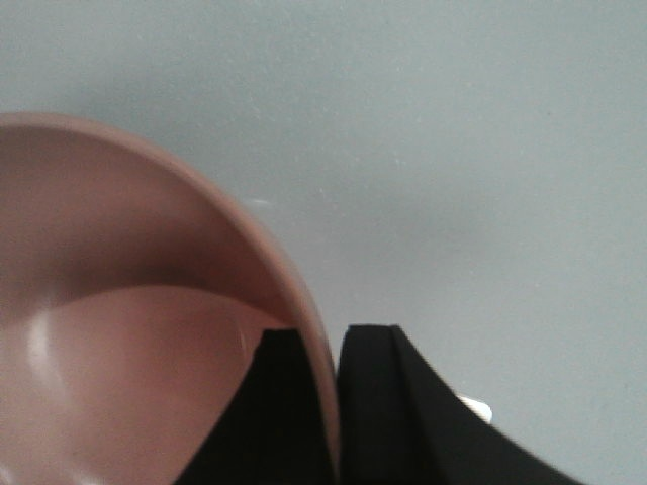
How far does point (49, 62) lie from the point of view of this shot? Roughly is fine. Don't use digits.
=> Twenty-two centimetres
Depth reading at point (602, 335)? Roughly is fine. Don't use digits.
=> Twenty centimetres
Compute the depth of point (505, 241) in camera coordinates. Roughly is fine. Don't use digits.
=> Twenty centimetres
Of the two, point (44, 311) and point (617, 431), which one is farther back?
=> Point (617, 431)
Range to point (488, 123)? Roughly is fine. Don't use digits.
=> Twenty centimetres
